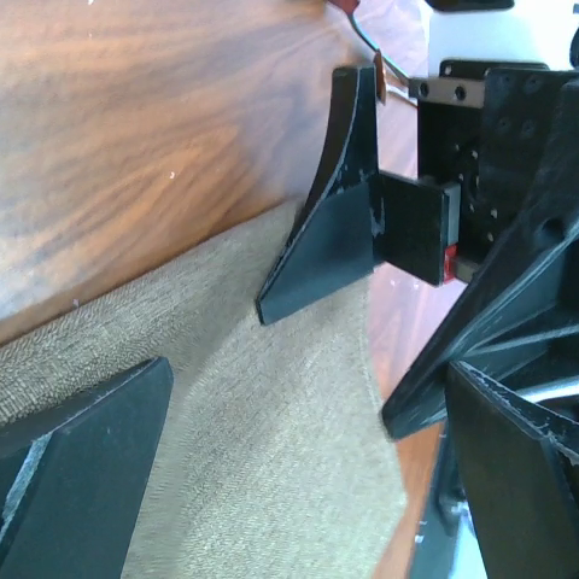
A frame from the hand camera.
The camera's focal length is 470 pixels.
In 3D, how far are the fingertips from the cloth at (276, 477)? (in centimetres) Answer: approximately 10.0 centimetres
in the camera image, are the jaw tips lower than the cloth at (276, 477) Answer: no
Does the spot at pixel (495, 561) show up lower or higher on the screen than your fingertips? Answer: lower
